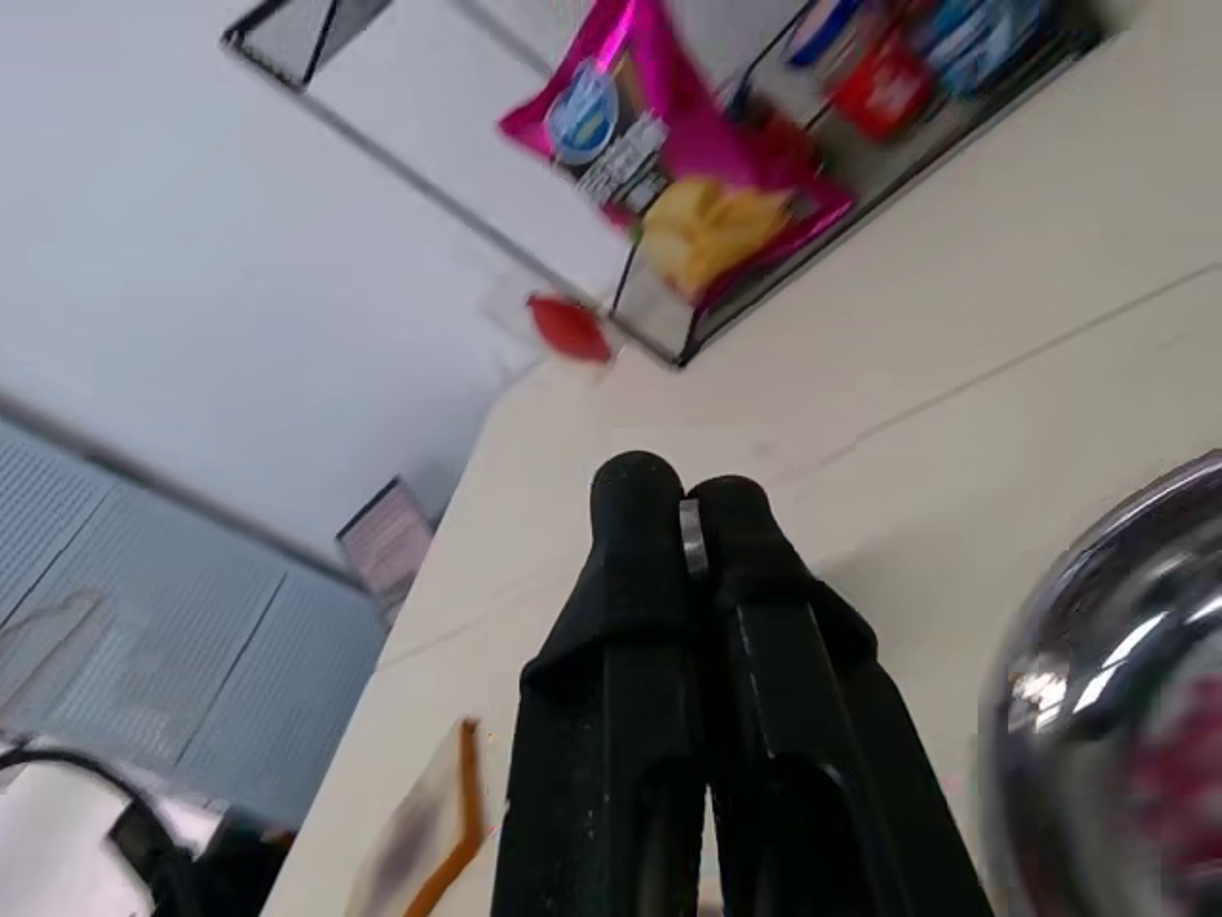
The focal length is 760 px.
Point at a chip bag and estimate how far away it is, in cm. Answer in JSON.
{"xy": [715, 205], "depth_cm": 45.0}
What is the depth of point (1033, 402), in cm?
26.0
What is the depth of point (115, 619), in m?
1.432
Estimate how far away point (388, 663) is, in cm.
77.5
